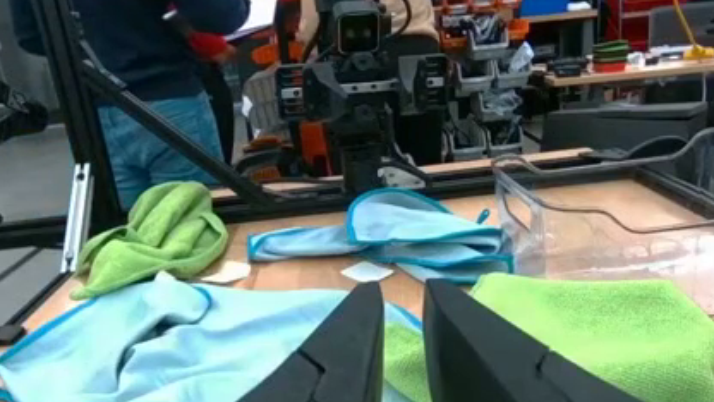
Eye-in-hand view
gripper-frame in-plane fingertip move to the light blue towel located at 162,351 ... left by 151mm; down by 194mm
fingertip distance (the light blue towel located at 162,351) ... 359mm
